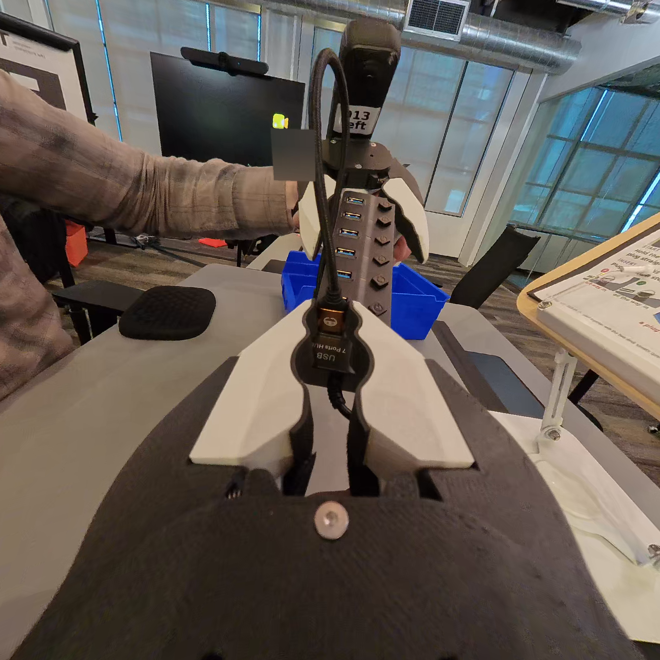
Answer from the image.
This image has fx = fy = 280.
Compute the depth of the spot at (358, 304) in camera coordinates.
The spot at (358, 304) is at a depth of 12.7 centimetres.
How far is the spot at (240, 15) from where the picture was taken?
The spot at (240, 15) appears at a camera distance of 372.2 centimetres.
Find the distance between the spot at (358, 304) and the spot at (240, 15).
The distance from the spot at (358, 304) to the spot at (240, 15) is 566.9 centimetres.
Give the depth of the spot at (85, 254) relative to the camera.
The camera depth at the spot at (85, 254) is 253.7 centimetres.
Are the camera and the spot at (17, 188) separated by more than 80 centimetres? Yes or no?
no
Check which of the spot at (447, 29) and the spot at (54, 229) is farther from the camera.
Of the spot at (447, 29) and the spot at (54, 229), the one with the larger depth is the spot at (447, 29).
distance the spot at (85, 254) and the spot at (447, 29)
The vector from the spot at (85, 254) to the spot at (447, 29) has a length of 461.1 centimetres.
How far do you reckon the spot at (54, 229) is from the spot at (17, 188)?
The distance of the spot at (54, 229) from the spot at (17, 188) is about 55.7 centimetres.
